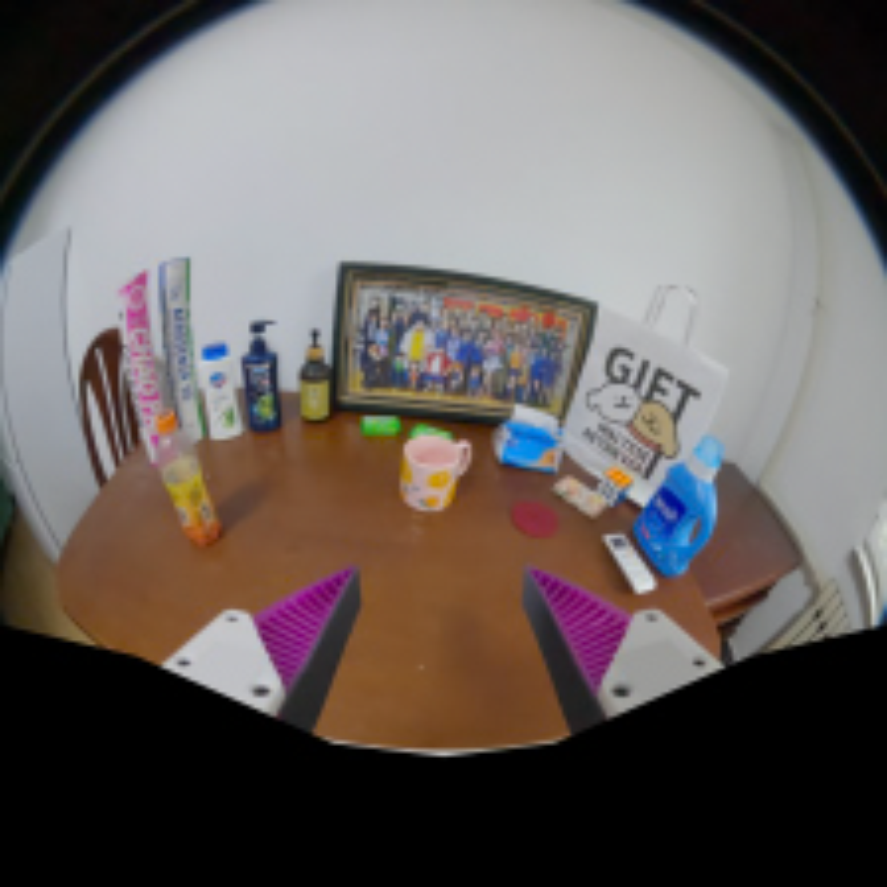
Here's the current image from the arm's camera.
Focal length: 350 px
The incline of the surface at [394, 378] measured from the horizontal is 83 degrees.
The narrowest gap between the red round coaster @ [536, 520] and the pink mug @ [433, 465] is 10 centimeters.
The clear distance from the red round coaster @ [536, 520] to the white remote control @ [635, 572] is 9 centimeters.
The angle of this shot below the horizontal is 33 degrees.
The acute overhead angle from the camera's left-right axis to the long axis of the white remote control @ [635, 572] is 77 degrees.
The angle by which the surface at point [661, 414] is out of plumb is 3 degrees.
